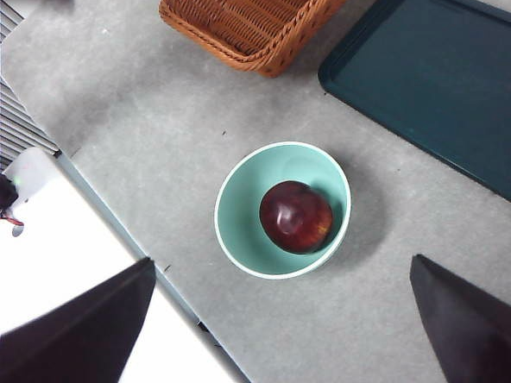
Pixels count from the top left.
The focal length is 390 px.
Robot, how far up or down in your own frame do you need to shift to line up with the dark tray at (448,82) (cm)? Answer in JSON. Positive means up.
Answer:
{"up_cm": 1.9}
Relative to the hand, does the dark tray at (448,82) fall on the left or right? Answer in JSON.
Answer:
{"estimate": "right"}
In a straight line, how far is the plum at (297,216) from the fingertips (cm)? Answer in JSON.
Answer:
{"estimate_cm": 19.5}
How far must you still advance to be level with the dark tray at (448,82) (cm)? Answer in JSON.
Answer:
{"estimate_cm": 28.0}
